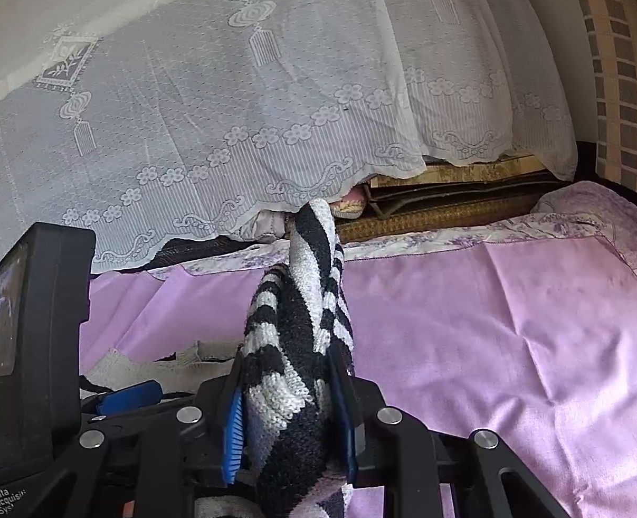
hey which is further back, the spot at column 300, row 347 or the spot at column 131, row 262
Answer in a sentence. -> The spot at column 131, row 262 is deeper.
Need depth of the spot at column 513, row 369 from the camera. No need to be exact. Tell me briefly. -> 24 centimeters.
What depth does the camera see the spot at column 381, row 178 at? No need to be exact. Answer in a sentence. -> The depth is 60 centimeters.
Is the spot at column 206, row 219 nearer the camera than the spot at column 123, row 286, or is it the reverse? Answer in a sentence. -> The spot at column 123, row 286 is the nearer one.
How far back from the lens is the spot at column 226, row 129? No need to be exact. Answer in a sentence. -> The depth is 58 centimeters.
